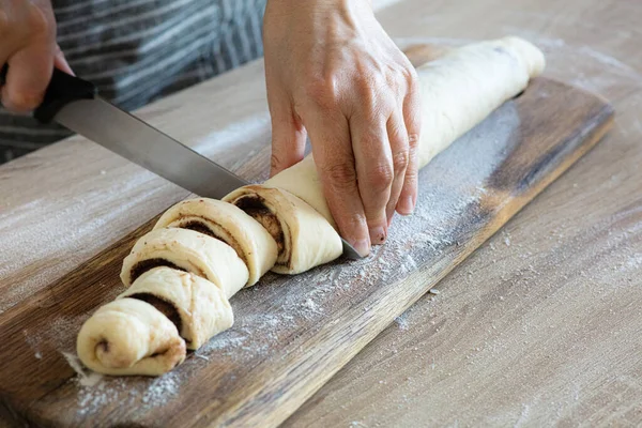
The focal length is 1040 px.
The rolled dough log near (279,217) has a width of 5.4cm.
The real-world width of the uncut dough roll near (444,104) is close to 5.5cm.
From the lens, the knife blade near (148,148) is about 63.6cm away.
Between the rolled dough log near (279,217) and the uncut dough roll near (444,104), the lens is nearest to the rolled dough log.
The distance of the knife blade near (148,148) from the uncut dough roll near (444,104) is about 19.9cm.
